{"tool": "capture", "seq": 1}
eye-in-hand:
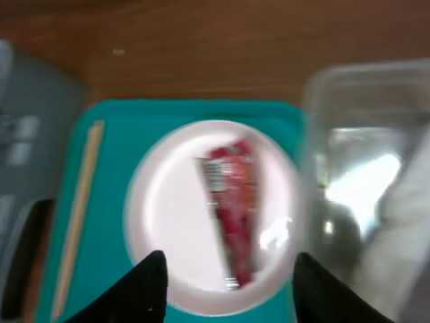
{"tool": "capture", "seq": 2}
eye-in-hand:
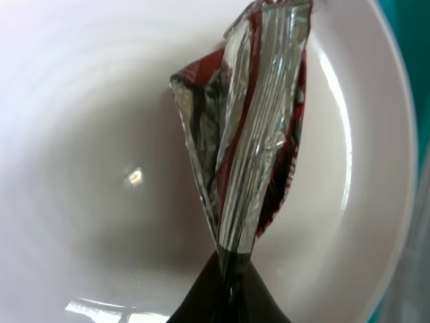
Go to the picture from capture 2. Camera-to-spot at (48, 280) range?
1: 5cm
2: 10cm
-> 2: 10cm
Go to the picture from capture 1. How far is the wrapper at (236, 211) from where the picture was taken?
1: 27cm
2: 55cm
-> 1: 27cm
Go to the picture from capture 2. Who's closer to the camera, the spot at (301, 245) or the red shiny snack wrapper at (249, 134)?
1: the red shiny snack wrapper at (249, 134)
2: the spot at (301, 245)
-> 1: the red shiny snack wrapper at (249, 134)
